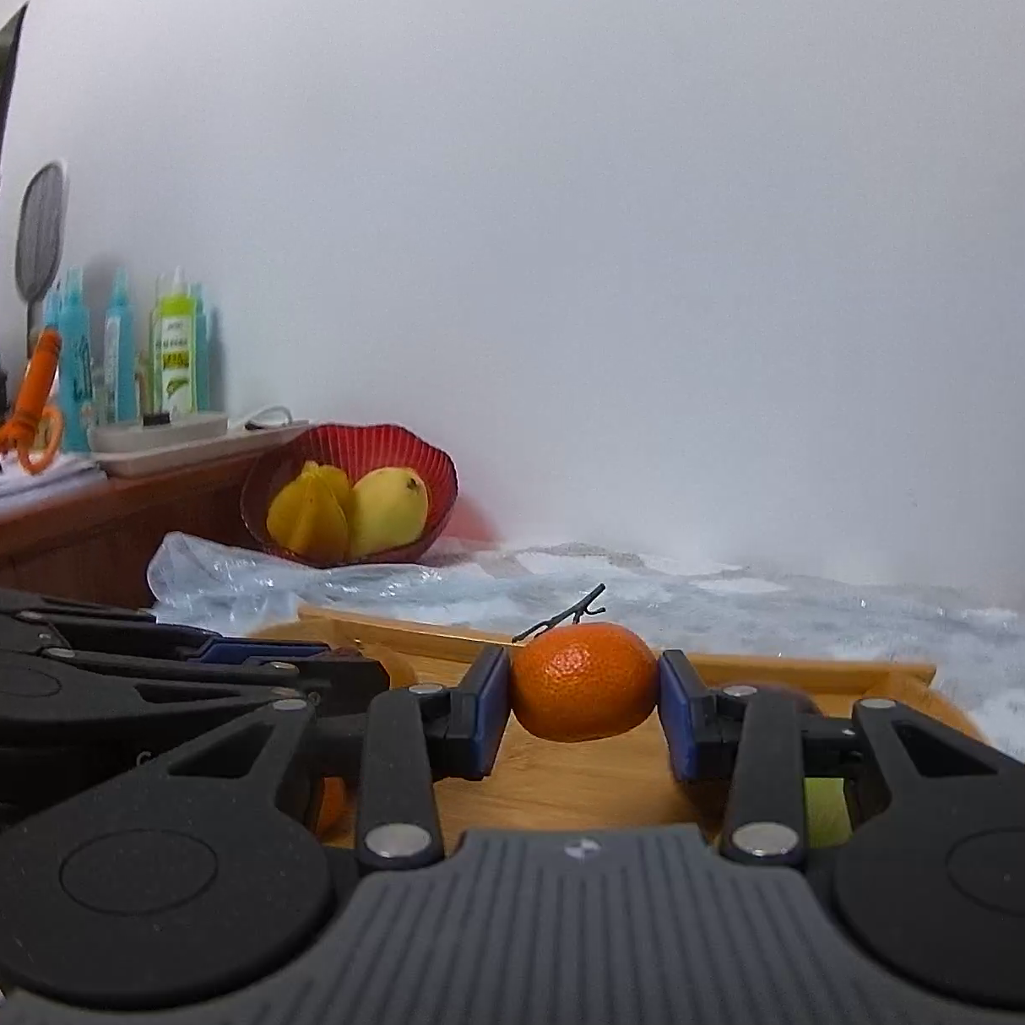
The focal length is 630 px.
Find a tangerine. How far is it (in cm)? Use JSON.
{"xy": [583, 684], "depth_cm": 12.9}
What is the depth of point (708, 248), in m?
0.596
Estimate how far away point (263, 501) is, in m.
0.564
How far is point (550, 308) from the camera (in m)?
0.651
